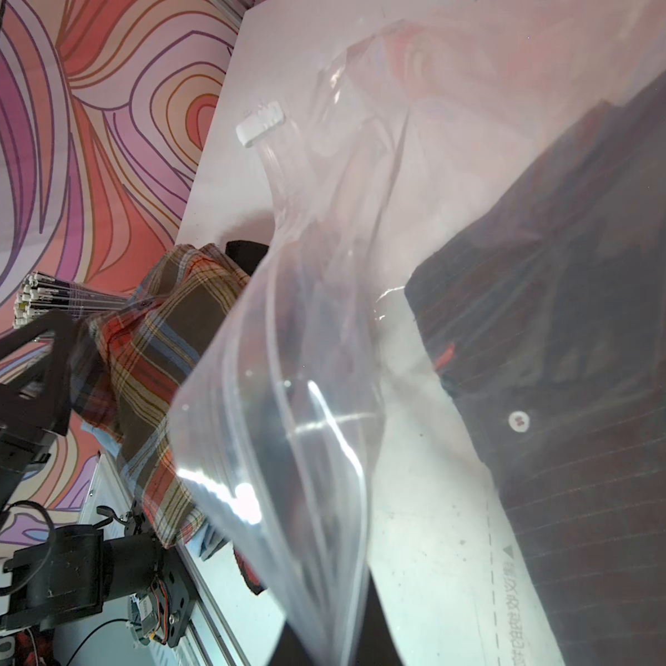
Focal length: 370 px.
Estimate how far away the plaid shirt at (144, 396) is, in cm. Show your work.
Actual size ~ 22.9 cm
Opposite edges: (128, 487), (172, 248)
Size in pixels = sqrt((172 - 128)**2 + (487 - 248)**2) = 243 px
Distance = focal length * actual size / size in pixels = 370 * 22.9 / 243 = 34.9 cm
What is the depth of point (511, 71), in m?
0.284
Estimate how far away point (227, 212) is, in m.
0.534
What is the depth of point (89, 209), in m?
0.611
